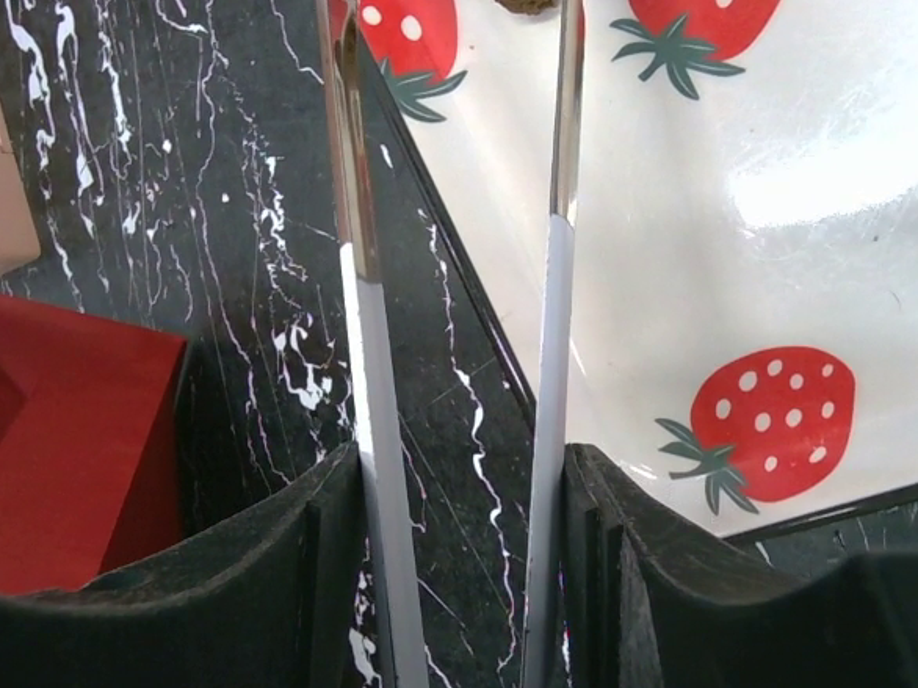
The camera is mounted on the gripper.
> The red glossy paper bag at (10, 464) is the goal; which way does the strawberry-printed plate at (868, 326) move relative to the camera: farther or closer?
farther
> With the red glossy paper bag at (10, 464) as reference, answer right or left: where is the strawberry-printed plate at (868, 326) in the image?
right
